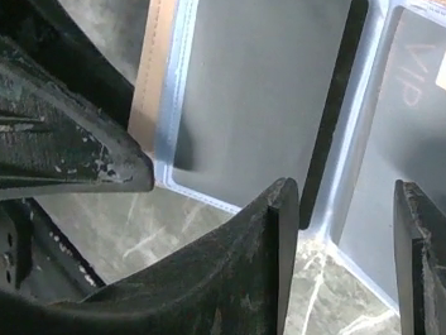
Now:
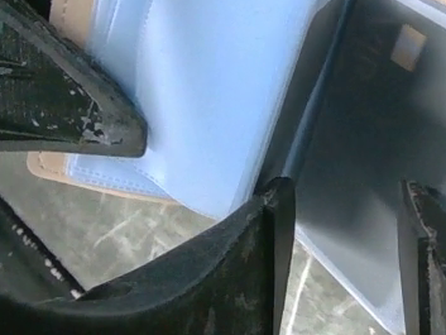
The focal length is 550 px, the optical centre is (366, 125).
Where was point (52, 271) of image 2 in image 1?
[86, 277]
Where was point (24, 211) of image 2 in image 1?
[60, 220]
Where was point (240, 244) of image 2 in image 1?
on the gripper
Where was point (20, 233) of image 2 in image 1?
[57, 240]
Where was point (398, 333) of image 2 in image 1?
out of view
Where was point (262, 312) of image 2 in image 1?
on the gripper
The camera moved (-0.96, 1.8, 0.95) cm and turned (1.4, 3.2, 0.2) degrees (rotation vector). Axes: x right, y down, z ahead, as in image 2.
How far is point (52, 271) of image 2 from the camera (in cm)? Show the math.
Match in image 1: (86, 277)
Lens distortion: small
Corrected for the turn = (86, 277) rotated by (-1.4, -3.2, -0.2) degrees = (44, 298)
Disparity in y = 298 - 271 = 27 px
Pixels from centre = 298 - 125 = 173 px
Depth = (focal length · move down - pixels from centre · move ahead) / disparity = (550 · 1.8 - 173 · 0.95) / 27 = (990 - 164.35) / 27 = 825.65 / 27 = 30.6 cm
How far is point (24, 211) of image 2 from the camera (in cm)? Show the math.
Match in image 1: (60, 220)
Lens distortion: small
Corrected for the turn = (60, 220) rotated by (-1.4, -3.2, -0.2) degrees = (17, 239)
Disparity in y = 239 - 211 = 28 px
Pixels from centre = 239 - 125 = 114 px
Depth = (focal length · move down - pixels from centre · move ahead) / disparity = (550 · 1.8 - 114 · 0.95) / 28 = (990 - 108.3) / 28 = 881.7 / 28 = 31.5 cm
